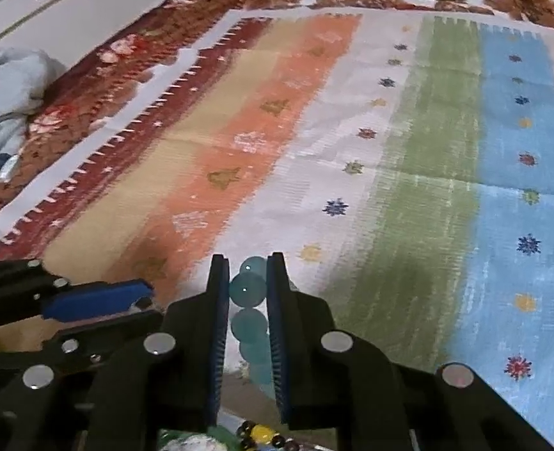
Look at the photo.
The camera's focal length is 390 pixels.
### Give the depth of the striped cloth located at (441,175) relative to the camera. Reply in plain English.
Along the camera's viewing axis, the striped cloth located at (441,175) is 377 mm out.

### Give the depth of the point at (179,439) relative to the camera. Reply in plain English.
Along the camera's viewing axis, the point at (179,439) is 254 mm out.

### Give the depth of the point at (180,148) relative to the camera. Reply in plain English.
Along the camera's viewing axis, the point at (180,148) is 489 mm out.

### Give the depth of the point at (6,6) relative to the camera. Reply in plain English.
Along the camera's viewing axis, the point at (6,6) is 646 mm out.

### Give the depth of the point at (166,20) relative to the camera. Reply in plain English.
Along the camera's viewing axis, the point at (166,20) is 811 mm out.

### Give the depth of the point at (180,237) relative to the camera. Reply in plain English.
Along the camera's viewing axis, the point at (180,237) is 383 mm out.

